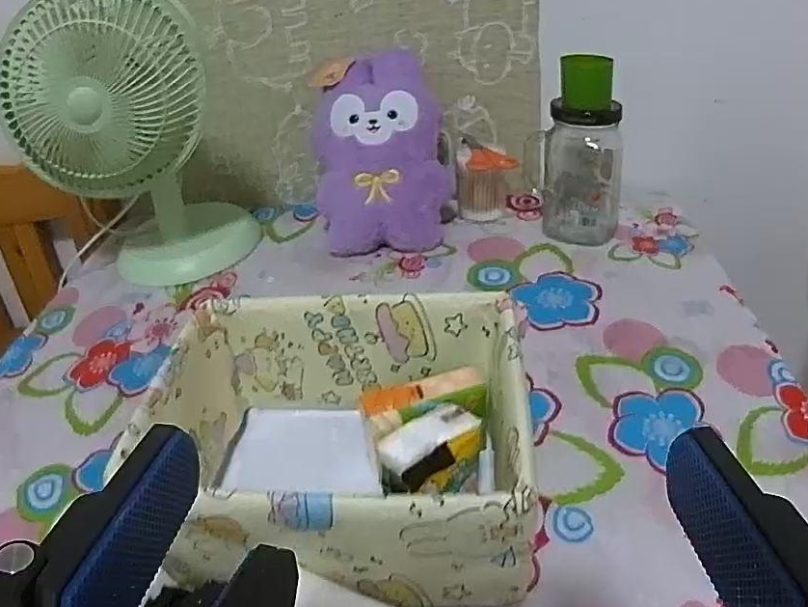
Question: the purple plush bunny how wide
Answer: About 5 inches, judging by the image.

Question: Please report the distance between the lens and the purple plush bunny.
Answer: 23 inches.

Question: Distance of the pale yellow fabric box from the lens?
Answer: Approximately 15 inches.

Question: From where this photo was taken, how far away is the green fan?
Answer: Approximately 17 inches.

